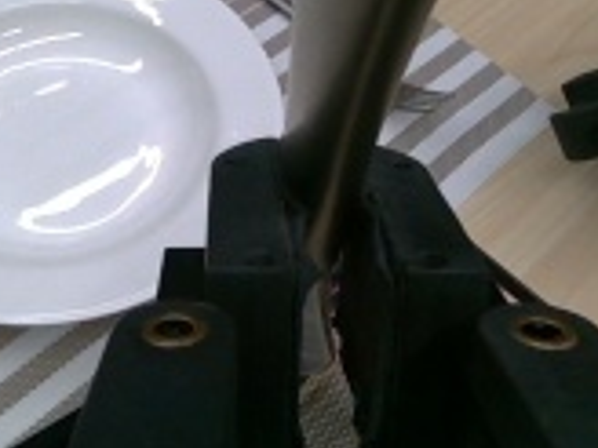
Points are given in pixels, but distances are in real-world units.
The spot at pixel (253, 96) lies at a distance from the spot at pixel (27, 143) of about 4 in.
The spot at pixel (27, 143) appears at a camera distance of 15 in.
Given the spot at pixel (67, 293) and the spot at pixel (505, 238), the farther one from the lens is the spot at pixel (505, 238).
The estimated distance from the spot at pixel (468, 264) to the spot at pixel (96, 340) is 11 in.
